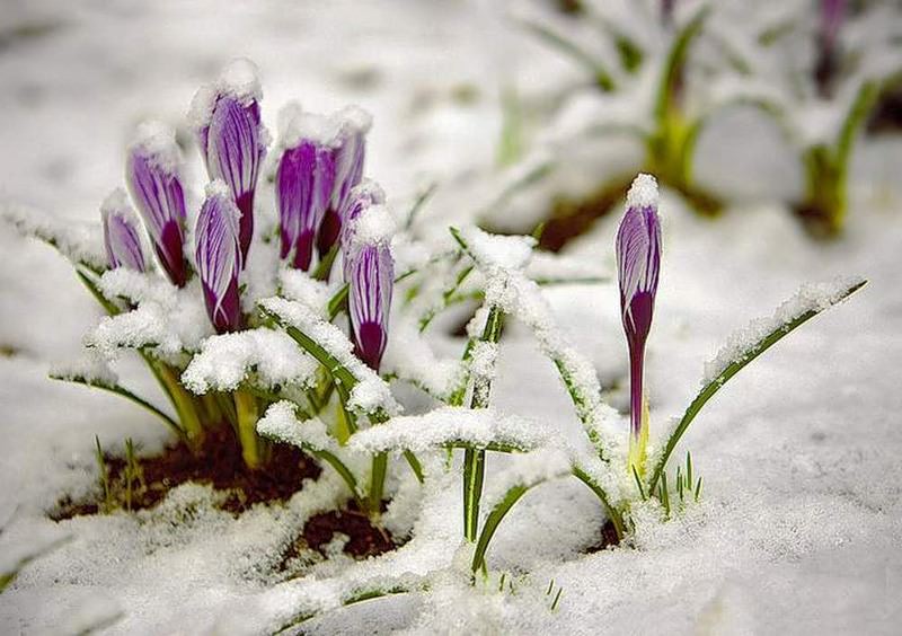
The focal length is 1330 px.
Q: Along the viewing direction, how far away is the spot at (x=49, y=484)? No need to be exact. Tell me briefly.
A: Roughly 49 cm.
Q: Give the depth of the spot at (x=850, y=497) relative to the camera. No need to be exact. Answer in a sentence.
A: The camera is 46 cm from the spot at (x=850, y=497).
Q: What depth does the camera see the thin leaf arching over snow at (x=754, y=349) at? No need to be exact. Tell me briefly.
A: About 43 cm from the camera.
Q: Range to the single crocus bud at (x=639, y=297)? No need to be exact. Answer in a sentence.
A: The single crocus bud at (x=639, y=297) sits about 43 cm away.
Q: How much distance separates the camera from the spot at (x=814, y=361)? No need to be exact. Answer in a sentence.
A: Its depth is about 55 cm.
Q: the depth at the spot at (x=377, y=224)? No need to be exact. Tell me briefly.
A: Estimated at 43 cm.
